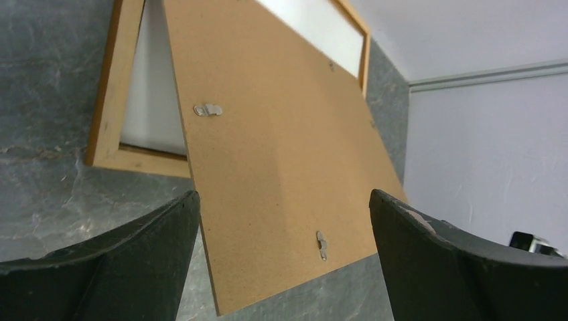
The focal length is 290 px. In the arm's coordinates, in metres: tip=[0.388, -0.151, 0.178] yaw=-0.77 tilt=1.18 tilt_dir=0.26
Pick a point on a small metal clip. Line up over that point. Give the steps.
Small metal clip: pixel (207, 110)
Spot straight below the gripper: (229, 194)
Offset right in the image ≈ -0.001 m
Offset up in the image ≈ 0.054 m
Image right, in the arm's axes = (cos(yaw), sin(yaw)) = (cos(-0.77), sin(-0.77)) = (0.718, -0.696)
Image up, in the arm's axes = (-sin(yaw), cos(yaw)) = (0.696, 0.718)
Move = offset right × image right + offset up × image up = -0.001 × (0.718, -0.696) + 0.054 × (0.696, 0.718) = (0.037, 0.039) m
Target = tip + move = (0.388, -0.151) + (0.037, 0.039) = (0.425, -0.112) m
Distance to move = √(0.037² + 0.039²) = 0.054 m
Already lined up (within 0.02 m)? 0.054 ≥ 0.02, so no
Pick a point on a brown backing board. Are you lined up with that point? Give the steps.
Brown backing board: pixel (291, 164)
Spot straight below the gripper: (229, 194)
Offset right in the image ≈ 0.080 m
Offset up in the image ≈ 0.020 m
Image right, in the arm's axes = (cos(yaw), sin(yaw)) = (cos(-0.77), sin(-0.77)) = (0.718, -0.696)
Image up, in the arm's axes = (-sin(yaw), cos(yaw)) = (0.696, 0.718)
Move = offset right × image right + offset up × image up = 0.080 × (0.718, -0.696) + 0.020 × (0.696, 0.718) = (0.071, -0.041) m
Target = tip + move = (0.388, -0.151) + (0.071, -0.041) = (0.459, -0.192) m
Distance to move = √(0.071² + (-0.041)²) = 0.082 m
Lined up (within 0.02 m)? 0.082 ≥ 0.02, so no
